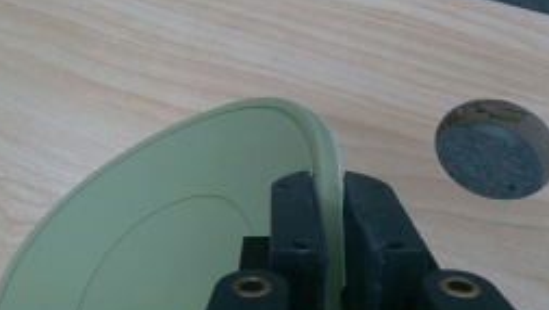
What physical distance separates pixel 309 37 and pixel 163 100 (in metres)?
0.079

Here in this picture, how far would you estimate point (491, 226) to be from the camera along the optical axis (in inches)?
7.07

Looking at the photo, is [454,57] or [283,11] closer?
[454,57]

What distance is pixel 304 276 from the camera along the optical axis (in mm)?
74

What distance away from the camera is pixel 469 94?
21.3cm

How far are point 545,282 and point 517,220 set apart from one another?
2.6cm

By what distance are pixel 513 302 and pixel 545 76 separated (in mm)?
108

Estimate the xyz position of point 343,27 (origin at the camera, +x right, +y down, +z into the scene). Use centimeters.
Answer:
(3.5, -6.5, 24.2)

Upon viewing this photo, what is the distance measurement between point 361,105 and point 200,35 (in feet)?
0.306

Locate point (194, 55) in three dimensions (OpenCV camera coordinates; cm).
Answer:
(-4.0, -5.0, 24.3)

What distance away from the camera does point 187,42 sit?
0.248 metres

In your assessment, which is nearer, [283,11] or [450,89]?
[450,89]

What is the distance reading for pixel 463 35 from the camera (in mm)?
231

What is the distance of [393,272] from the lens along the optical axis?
2.82 inches

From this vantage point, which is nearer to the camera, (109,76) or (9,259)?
(9,259)

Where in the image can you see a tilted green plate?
[155, 272]

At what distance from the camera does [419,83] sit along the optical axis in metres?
0.219

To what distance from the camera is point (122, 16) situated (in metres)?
0.264
